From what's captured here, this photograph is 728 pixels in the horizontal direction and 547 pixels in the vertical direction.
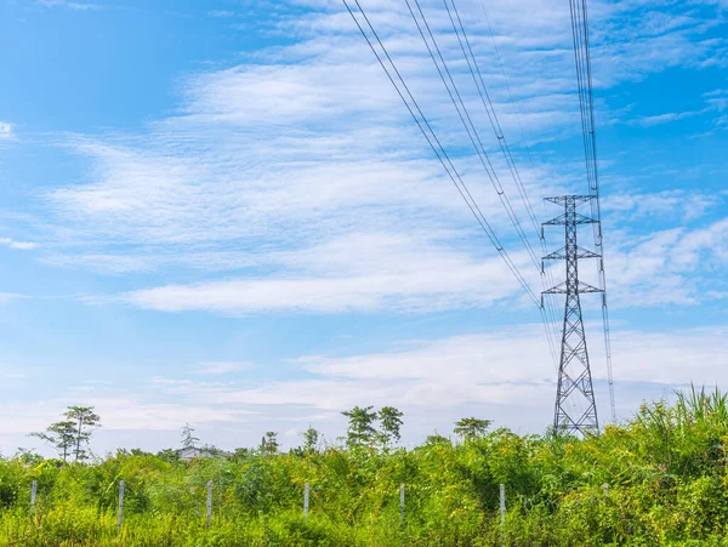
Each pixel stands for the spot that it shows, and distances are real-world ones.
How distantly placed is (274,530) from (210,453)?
7.13m

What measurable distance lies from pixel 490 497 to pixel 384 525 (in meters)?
2.45

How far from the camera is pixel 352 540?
13109 mm

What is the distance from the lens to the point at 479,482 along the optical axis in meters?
14.8

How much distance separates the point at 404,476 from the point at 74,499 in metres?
7.78

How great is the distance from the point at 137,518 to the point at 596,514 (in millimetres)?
9025

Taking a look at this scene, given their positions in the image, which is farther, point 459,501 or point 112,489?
point 112,489

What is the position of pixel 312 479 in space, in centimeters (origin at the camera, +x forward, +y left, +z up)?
(1628, 114, -458)

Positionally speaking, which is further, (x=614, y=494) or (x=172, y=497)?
(x=172, y=497)

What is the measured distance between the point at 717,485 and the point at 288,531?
749cm

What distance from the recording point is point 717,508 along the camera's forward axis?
12375mm

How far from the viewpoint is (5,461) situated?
20.8 metres

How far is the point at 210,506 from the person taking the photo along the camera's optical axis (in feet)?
44.9

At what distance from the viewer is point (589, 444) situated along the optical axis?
594 inches

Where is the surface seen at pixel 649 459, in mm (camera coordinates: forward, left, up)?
(13531, -5267, -3422)

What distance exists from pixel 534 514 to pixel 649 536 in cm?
217

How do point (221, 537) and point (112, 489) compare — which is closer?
point (221, 537)

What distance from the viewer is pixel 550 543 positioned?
12.9 meters

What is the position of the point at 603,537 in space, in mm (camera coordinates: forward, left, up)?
(12758, -4165, -4597)

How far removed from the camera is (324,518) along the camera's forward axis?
1409 centimetres

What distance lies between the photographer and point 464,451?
15633 millimetres
